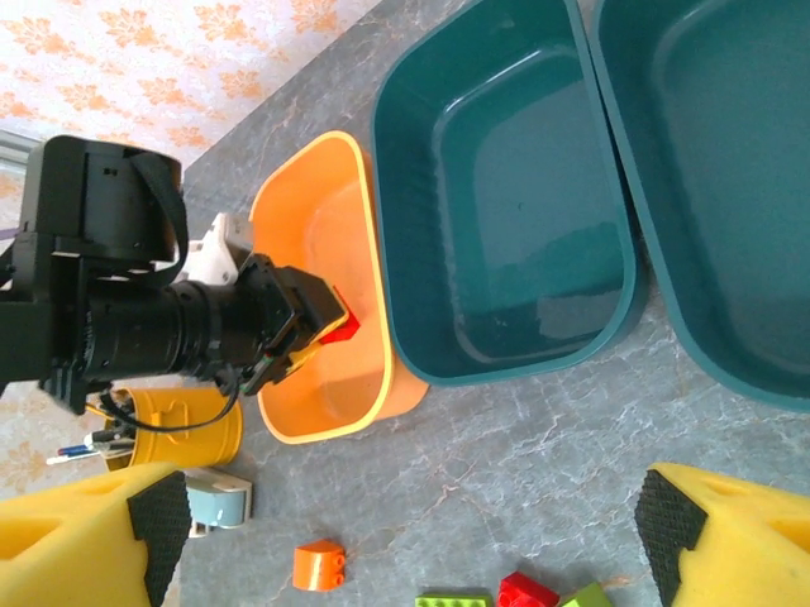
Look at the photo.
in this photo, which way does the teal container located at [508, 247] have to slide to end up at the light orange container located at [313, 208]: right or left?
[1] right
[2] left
2
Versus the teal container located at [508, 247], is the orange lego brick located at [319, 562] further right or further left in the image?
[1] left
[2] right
1
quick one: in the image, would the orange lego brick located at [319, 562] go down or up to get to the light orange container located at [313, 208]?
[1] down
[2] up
2
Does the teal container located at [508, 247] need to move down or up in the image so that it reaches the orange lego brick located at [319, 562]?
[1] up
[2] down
2
